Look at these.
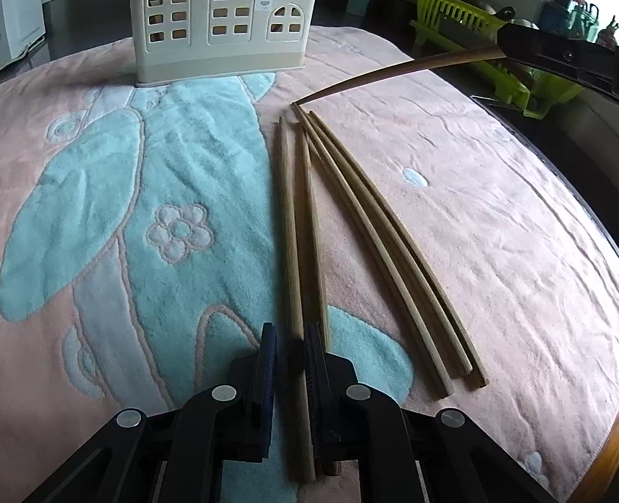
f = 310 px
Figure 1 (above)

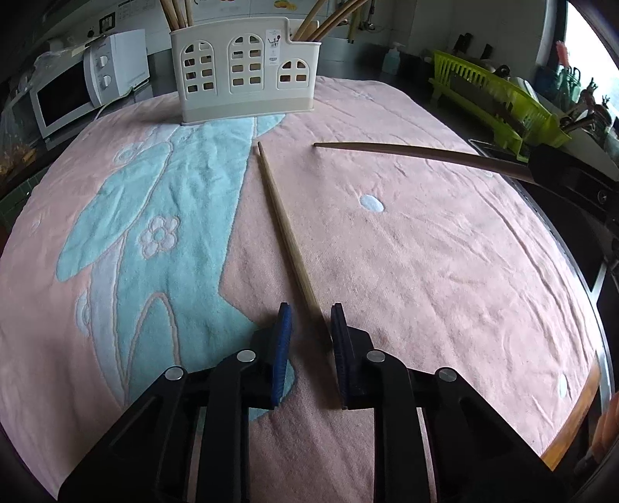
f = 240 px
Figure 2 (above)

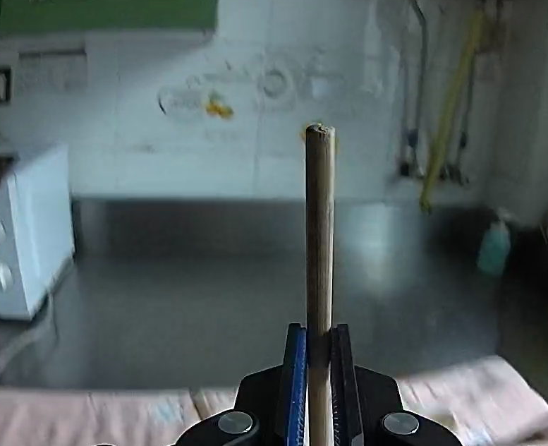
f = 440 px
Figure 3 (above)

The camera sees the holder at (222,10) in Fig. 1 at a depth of 22.2 cm.
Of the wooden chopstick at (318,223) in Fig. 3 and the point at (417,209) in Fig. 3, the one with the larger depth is the point at (417,209) in Fig. 3.
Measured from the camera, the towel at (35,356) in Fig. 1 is 9.6 cm away.
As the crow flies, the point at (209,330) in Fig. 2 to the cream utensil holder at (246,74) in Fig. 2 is 29.2 cm.
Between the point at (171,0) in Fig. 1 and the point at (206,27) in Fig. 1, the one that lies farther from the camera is the point at (206,27) in Fig. 1.
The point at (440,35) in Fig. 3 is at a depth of 96.5 cm.
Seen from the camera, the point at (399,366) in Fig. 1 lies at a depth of 13.6 cm.
